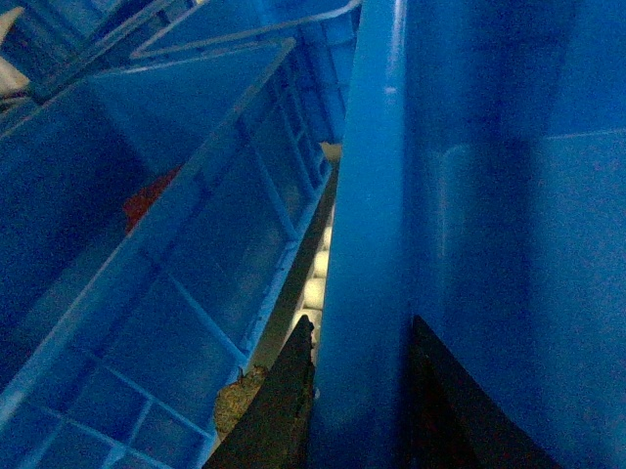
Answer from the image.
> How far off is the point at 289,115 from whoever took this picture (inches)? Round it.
14 in
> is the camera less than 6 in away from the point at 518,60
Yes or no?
no
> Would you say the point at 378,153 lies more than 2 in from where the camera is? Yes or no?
yes
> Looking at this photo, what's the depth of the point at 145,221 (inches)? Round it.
9 in
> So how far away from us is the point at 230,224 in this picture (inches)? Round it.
12 in
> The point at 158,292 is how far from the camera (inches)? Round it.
9 in
